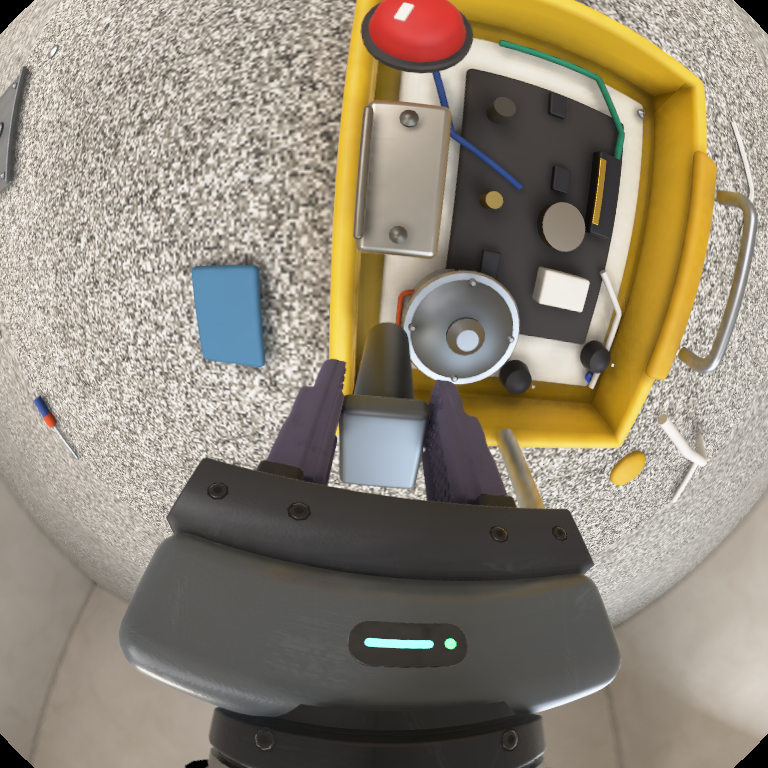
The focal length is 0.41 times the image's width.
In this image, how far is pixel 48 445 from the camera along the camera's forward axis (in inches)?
21.95

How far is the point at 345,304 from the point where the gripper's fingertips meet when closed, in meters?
0.141

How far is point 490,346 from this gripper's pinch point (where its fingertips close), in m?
0.167

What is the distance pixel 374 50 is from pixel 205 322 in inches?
13.71

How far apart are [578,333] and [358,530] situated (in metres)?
0.344

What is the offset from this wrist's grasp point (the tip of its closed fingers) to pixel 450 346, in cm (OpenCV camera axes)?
(5.9, -3.9, 12.2)

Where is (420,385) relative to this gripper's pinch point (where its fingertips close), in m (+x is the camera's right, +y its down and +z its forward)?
(0.043, -0.003, 0.223)

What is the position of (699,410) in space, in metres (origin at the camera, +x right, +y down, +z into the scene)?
(0.657, 0.055, 0.413)

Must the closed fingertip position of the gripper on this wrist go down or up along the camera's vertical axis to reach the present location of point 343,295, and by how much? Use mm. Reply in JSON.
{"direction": "up", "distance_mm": 82}

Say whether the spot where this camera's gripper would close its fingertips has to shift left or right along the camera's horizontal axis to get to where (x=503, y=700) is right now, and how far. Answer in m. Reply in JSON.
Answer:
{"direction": "right", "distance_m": 0.018}

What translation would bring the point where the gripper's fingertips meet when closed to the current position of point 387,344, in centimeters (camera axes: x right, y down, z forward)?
(0.1, -3.2, 5.5)

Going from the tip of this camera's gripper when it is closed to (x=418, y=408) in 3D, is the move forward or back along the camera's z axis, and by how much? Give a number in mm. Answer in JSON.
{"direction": "back", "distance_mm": 20}

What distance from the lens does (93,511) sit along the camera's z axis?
71.3 centimetres

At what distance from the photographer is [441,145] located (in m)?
0.155

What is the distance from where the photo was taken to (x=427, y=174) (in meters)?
0.166

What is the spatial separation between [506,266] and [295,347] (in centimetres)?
26.4

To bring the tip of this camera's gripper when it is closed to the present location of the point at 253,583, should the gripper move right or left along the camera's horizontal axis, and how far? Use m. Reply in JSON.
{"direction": "left", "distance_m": 0.022}

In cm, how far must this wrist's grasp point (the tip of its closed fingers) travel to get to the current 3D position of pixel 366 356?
5.8

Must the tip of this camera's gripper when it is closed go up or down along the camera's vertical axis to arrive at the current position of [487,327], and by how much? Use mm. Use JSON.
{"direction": "up", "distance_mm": 57}

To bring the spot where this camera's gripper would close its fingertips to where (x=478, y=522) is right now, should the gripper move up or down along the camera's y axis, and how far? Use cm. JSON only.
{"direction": "down", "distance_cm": 2.6}
